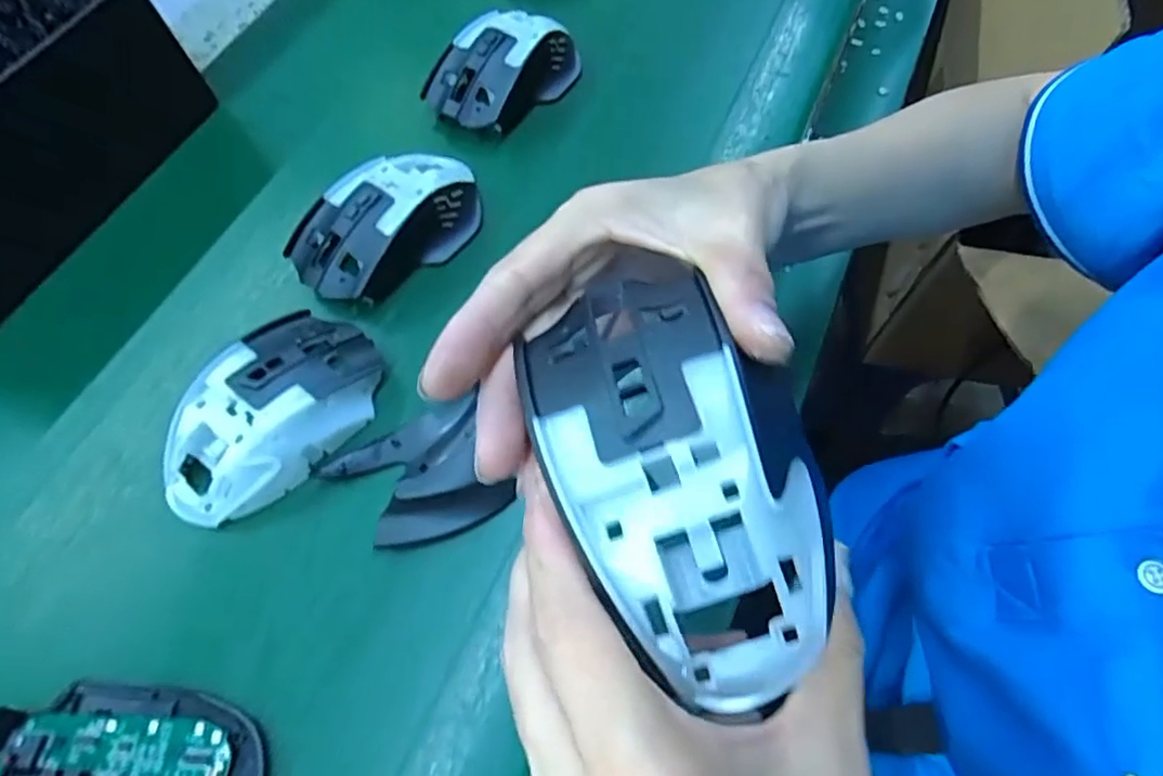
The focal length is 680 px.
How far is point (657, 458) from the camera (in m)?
0.157
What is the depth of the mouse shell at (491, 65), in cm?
44.4
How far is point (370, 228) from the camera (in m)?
0.368
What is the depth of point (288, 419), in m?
0.312
